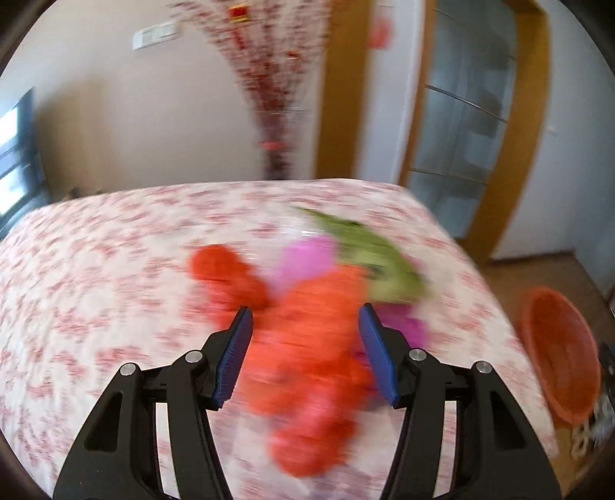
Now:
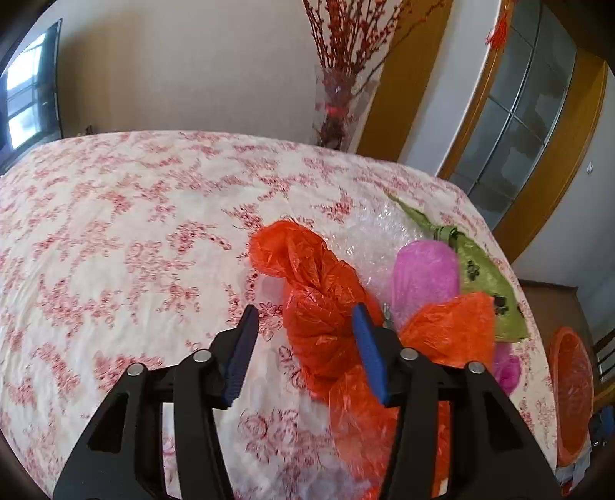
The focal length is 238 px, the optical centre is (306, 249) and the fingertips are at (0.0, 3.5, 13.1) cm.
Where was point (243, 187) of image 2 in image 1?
[195, 226]
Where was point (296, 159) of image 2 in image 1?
[238, 195]
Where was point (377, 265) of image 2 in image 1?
[294, 268]
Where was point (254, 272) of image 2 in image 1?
[201, 284]
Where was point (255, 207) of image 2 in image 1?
[203, 239]
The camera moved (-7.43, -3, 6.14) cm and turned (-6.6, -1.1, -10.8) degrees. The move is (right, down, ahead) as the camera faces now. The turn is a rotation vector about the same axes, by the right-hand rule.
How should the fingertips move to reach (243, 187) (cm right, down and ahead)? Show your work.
In image 1: (195, 226)
Lens distortion: too large to triangulate
Depth ≈ 25.8 cm
Right of the camera ≈ -7.2 cm
Down from the camera ≈ -7.1 cm
From the fingertips = (right, down, depth) - fingertips = (-7.2, -7.1, 25.8) - (0.0, 3.5, 13.1) = (-7.2, -10.6, 12.7) cm
Between the fingers? no
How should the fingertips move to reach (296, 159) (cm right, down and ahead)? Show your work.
In image 1: (238, 195)
Lens distortion: too large to triangulate
Depth ≈ 33.3 cm
Right of the camera ≈ -1.5 cm
Down from the camera ≈ -13.4 cm
From the fingertips = (right, down, depth) - fingertips = (-1.5, -13.4, 33.3) - (0.0, 3.5, 13.1) = (-1.5, -16.9, 20.2) cm
Between the fingers? no
